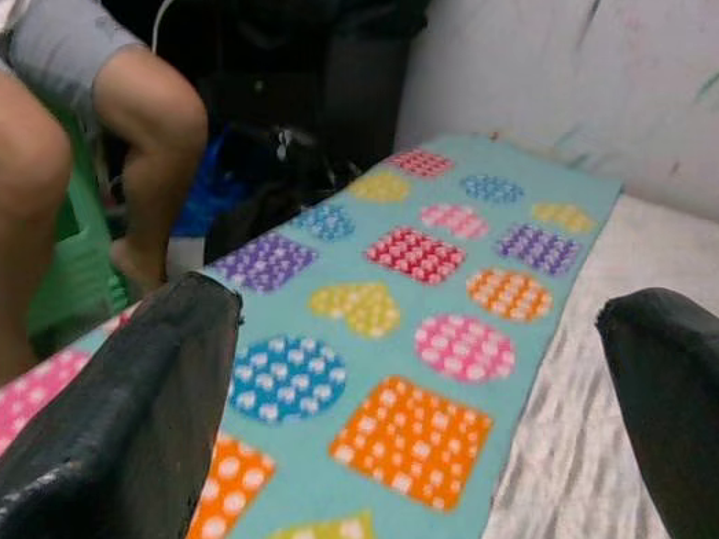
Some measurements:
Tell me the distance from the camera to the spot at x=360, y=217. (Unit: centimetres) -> 93.6 cm.
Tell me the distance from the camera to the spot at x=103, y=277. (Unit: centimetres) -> 112.6 cm.
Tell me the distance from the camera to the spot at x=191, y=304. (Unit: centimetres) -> 7.9 cm.
